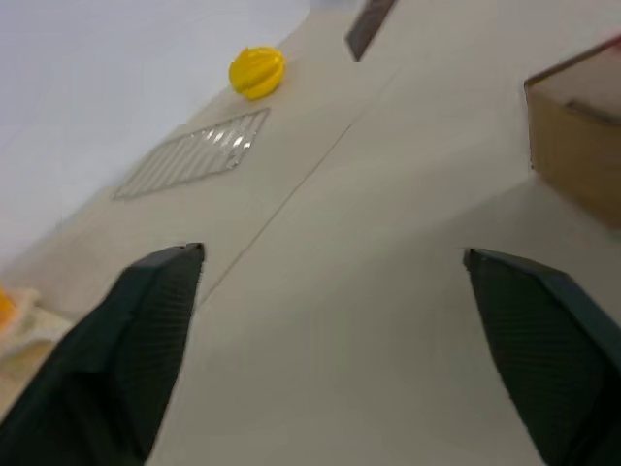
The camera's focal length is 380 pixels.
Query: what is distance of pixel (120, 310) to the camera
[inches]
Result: approx. 2.5 inches
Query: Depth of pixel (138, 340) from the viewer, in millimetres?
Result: approx. 64 millimetres
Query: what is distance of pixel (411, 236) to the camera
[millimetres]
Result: approx. 250 millimetres
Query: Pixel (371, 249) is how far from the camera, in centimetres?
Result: approx. 26.0 centimetres
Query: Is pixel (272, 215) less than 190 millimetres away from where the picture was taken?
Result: no
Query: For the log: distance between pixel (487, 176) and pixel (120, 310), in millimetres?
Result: approx. 253 millimetres
